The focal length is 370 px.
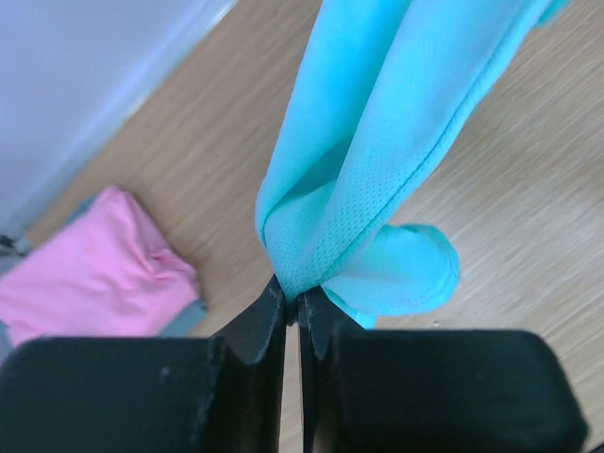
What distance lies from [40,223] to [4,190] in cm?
6.5

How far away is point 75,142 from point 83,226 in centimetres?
17.2

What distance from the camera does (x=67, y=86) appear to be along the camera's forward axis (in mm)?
467

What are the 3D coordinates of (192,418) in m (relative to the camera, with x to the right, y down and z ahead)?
(-0.009, 0.015, 0.030)

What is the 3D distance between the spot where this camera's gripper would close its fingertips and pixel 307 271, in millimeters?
24

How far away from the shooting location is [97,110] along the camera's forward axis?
534 mm

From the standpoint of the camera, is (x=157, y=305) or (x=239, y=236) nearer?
(x=157, y=305)

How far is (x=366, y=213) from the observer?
0.126 meters

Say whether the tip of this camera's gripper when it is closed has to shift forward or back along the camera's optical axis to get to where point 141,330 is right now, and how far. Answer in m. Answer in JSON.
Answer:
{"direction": "forward", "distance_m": 0.278}

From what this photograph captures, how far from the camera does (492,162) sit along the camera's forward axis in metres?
0.433

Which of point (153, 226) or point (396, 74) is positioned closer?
point (396, 74)

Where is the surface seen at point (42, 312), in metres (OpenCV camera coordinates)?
(-0.320, 0.104, 0.452)

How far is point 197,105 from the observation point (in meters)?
0.507

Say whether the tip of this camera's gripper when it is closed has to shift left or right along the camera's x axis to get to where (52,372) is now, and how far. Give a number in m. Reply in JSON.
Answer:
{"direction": "left", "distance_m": 0.018}

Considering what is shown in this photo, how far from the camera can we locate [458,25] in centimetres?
11.0

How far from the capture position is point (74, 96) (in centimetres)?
48.7

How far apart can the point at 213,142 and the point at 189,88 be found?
0.280 feet

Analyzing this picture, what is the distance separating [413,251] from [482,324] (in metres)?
0.354

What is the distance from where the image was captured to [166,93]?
0.516 metres

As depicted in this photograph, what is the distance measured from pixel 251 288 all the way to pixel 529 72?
427 mm

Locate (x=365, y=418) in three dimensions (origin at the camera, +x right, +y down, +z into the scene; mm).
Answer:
(6, 17, 32)

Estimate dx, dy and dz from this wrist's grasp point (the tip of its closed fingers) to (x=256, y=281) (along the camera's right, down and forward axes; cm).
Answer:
(-5.9, 5.3, 34.7)

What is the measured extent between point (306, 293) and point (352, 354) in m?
0.077

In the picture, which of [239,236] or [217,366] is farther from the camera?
[239,236]

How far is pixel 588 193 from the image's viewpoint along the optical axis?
16.24 inches

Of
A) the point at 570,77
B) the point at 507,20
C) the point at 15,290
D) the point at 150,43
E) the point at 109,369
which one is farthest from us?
the point at 150,43

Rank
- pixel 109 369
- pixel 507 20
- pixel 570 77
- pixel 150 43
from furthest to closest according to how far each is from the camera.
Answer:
pixel 150 43 → pixel 570 77 → pixel 507 20 → pixel 109 369
